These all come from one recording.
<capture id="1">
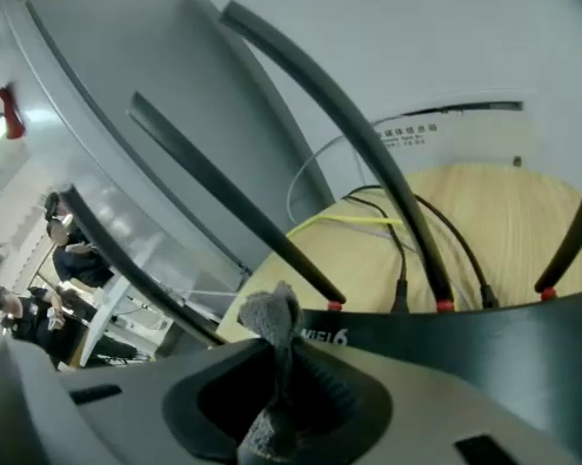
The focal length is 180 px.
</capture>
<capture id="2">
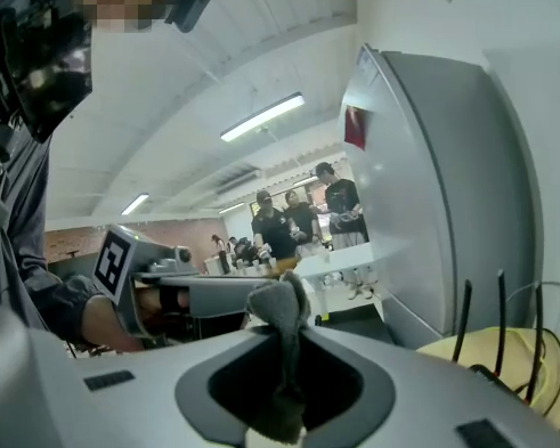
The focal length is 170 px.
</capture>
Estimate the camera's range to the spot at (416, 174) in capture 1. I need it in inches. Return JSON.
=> {"estimate_in": 10.2}
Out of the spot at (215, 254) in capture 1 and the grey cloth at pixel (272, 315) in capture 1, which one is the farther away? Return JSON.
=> {"estimate": "spot at (215, 254) in capture 1"}
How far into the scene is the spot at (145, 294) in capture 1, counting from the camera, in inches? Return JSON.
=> {"estimate_in": 3.0}
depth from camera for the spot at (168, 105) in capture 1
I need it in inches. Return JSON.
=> {"estimate_in": 9.9}
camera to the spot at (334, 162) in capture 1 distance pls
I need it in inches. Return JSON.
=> {"estimate_in": 15.1}
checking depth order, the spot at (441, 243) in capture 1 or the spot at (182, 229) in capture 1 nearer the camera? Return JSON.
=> {"estimate": "spot at (441, 243) in capture 1"}
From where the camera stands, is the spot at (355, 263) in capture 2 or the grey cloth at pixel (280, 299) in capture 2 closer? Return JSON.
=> {"estimate": "grey cloth at pixel (280, 299) in capture 2"}
